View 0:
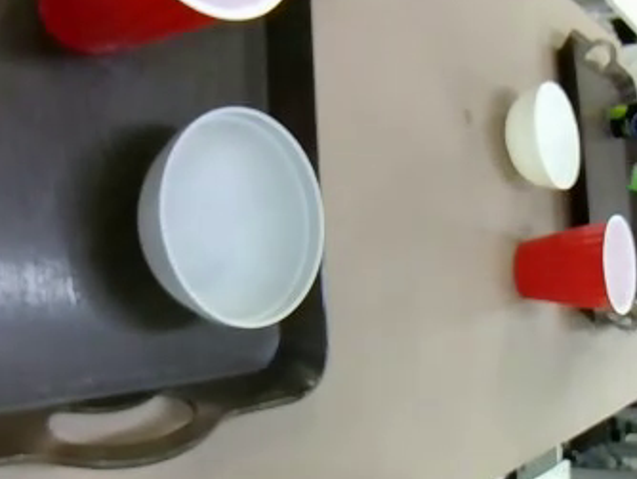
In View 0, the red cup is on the right.
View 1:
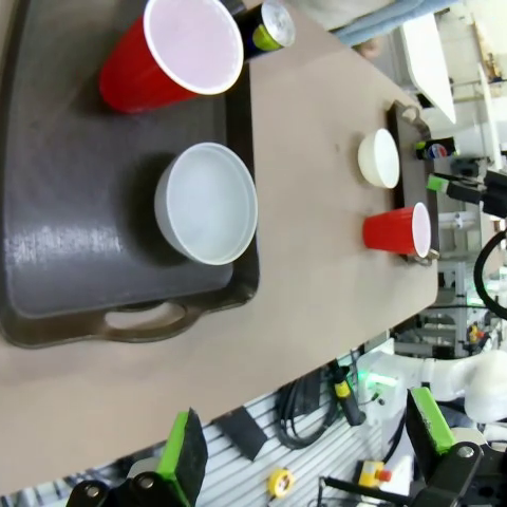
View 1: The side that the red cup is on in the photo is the right.
